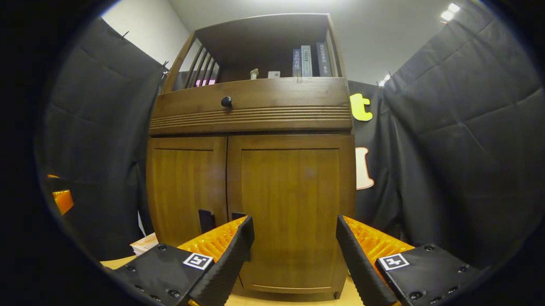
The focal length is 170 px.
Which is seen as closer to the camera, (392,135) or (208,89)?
(208,89)

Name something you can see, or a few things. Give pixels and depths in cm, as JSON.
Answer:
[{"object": "handle tops", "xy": [207, 219], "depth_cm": 34.5}]

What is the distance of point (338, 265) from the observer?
0.301 m

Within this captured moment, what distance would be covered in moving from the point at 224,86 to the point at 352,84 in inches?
52.45

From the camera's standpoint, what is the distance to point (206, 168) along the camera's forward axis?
38.2 cm

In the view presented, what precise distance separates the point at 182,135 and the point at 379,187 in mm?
1219

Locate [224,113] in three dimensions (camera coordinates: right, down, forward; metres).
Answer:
(-0.117, -0.104, 0.391)

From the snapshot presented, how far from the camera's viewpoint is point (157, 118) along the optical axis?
43.0 centimetres

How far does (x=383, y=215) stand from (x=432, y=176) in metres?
0.508

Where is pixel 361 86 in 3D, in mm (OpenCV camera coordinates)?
(791, -689, 1282)

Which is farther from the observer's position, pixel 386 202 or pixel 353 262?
pixel 386 202

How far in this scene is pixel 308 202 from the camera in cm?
33.3

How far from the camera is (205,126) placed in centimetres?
39.3

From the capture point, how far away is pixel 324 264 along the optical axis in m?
0.308

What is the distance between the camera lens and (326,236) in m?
0.316

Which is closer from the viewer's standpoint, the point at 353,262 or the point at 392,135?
the point at 353,262

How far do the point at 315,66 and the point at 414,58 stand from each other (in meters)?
0.725

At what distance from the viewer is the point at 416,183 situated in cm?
67.6
